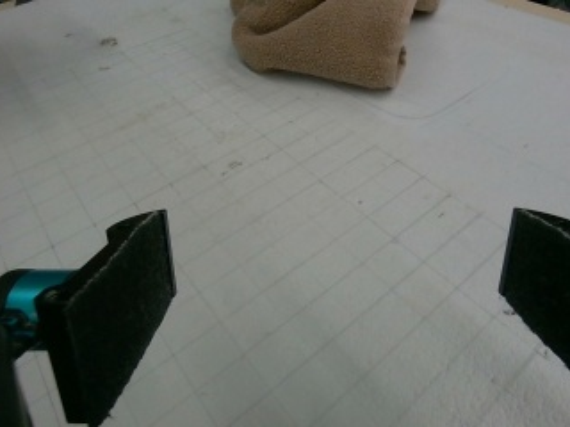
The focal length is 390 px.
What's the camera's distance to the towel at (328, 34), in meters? 0.275 meters
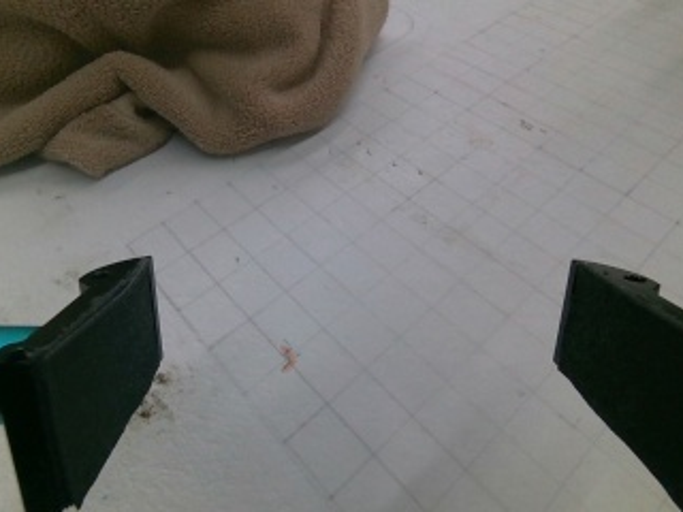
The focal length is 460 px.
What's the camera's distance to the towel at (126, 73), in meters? 0.225 meters
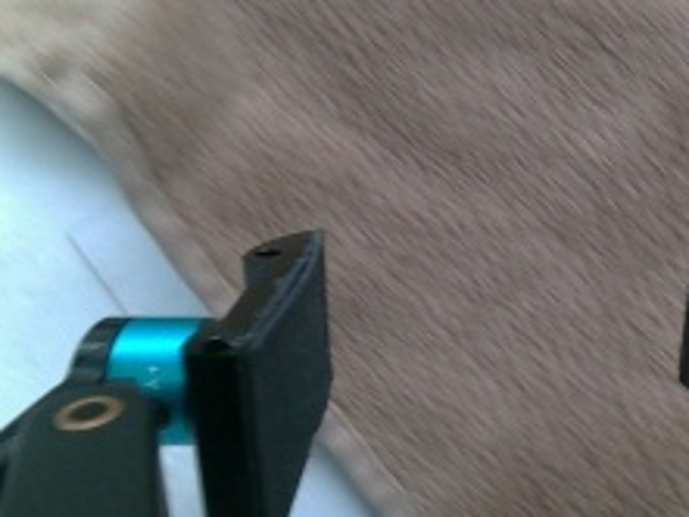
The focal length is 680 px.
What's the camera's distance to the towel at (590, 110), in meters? 0.179 meters
